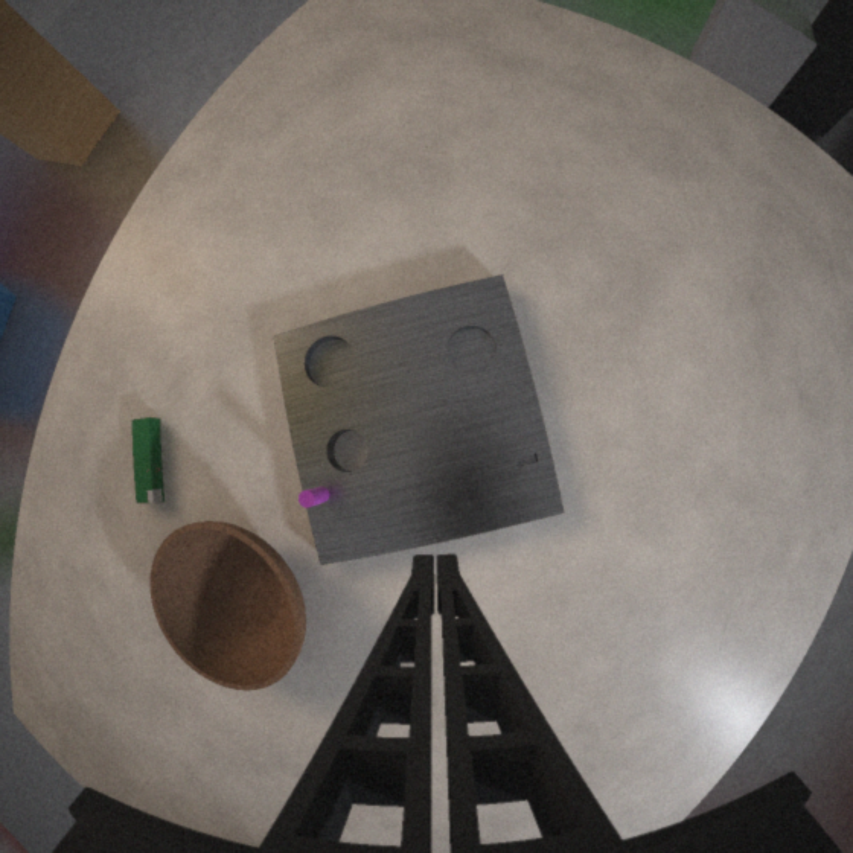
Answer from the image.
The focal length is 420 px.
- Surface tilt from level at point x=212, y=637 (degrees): 49°
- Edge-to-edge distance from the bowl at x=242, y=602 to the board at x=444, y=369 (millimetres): 15 millimetres
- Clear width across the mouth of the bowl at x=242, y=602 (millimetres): 92 millimetres
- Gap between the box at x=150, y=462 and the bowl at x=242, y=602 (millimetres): 36 millimetres
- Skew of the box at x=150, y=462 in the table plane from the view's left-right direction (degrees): 86°
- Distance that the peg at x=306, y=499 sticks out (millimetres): 23 millimetres
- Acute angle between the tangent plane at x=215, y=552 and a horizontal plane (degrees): 39°
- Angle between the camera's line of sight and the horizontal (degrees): 84°
